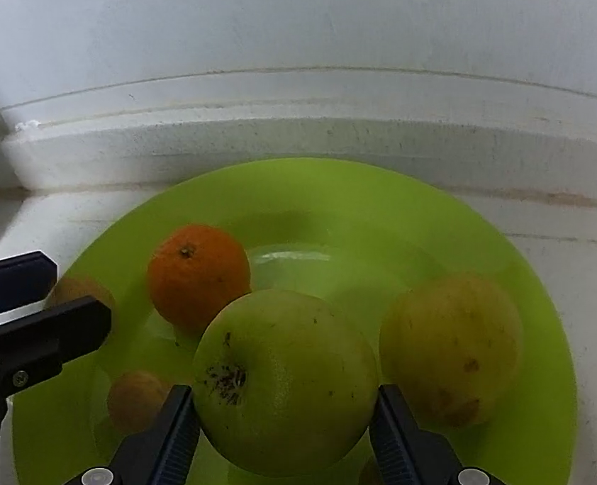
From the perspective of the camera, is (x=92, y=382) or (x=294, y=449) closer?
(x=294, y=449)

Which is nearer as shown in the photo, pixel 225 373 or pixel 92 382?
pixel 225 373

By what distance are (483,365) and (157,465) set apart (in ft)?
0.293

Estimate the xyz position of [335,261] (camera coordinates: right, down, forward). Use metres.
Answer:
(0.016, 0.009, 0.194)

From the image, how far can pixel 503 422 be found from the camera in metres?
0.131

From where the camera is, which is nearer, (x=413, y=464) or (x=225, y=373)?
(x=413, y=464)

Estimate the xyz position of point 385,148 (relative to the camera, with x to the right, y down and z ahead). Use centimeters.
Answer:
(4.4, -4.8, 21.5)

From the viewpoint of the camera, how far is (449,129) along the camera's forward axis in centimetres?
20.1

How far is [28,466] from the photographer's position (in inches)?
4.96

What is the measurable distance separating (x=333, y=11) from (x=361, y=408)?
0.539ft

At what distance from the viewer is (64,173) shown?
0.250 metres

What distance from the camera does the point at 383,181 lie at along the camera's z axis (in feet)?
0.676

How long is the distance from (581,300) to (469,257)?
0.065 metres

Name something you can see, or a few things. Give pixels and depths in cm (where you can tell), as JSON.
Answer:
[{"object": "blurred small brown fruit", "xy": [80, 293]}, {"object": "lime-green plate", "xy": [467, 244], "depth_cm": 18.0}, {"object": "yellow-green fruit", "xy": [450, 347], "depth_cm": 11.6}, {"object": "green apple", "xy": [286, 382], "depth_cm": 9.3}]

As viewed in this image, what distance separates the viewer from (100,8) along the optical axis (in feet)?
0.593

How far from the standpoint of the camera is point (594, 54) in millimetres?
165

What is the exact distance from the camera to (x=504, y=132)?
196 millimetres
